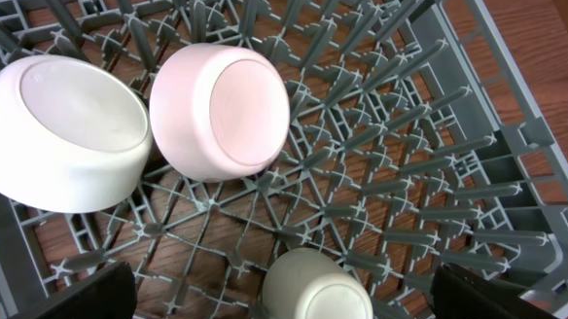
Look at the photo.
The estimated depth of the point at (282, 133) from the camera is 11 in.
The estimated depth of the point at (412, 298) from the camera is 13 in.
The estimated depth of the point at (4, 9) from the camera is 12 in.
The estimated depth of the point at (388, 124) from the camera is 14 in.
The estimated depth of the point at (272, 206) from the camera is 13 in.
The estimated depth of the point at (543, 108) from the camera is 17 in.
